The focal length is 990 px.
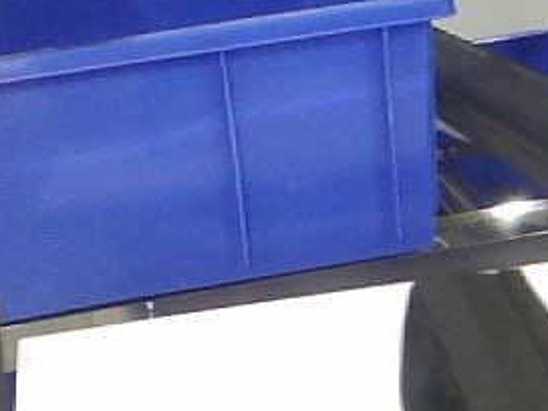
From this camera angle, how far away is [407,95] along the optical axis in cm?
59.7

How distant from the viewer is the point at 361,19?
568 millimetres

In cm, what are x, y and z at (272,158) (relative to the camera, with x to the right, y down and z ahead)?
(-0.1, -2.9, 60.7)

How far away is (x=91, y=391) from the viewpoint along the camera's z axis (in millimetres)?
489

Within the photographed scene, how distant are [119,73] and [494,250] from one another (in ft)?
0.928

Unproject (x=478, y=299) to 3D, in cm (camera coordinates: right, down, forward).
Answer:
(2.1, 0.9, 10.7)

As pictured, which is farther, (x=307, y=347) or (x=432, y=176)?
(x=432, y=176)

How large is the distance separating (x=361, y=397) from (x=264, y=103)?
0.601 ft

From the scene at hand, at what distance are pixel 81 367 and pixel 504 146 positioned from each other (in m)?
0.488

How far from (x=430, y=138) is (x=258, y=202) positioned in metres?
0.112

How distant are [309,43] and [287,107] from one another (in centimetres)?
4.1

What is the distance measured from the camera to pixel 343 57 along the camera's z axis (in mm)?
583

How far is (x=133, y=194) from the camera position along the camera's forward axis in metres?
0.596

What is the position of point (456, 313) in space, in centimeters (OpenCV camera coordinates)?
(1.8, 1.1, 10.5)

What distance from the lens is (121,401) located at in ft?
1.593

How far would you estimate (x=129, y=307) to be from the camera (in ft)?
2.104

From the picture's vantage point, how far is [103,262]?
61.3 cm

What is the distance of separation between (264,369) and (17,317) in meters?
0.200

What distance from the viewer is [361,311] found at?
0.533m
